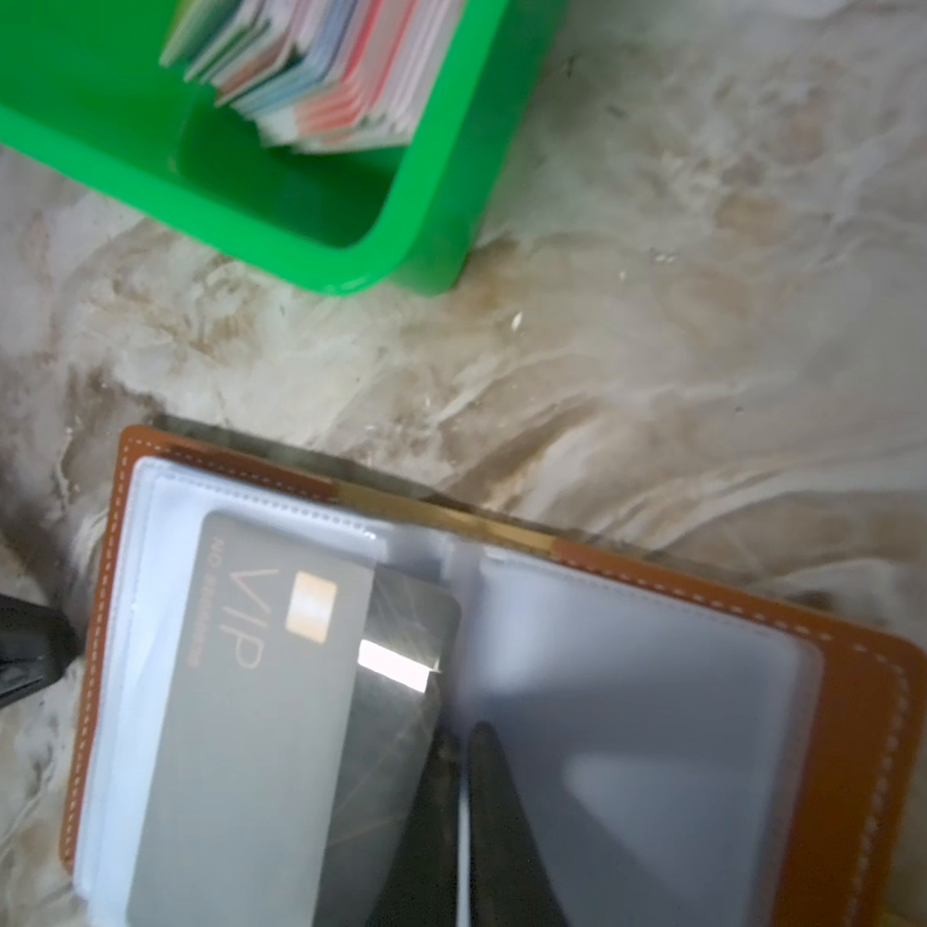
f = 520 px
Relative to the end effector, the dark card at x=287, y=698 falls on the left.
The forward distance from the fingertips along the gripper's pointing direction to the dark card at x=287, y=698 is 0.6 centimetres.
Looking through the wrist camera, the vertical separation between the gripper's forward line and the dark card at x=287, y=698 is 0.7 centimetres up.
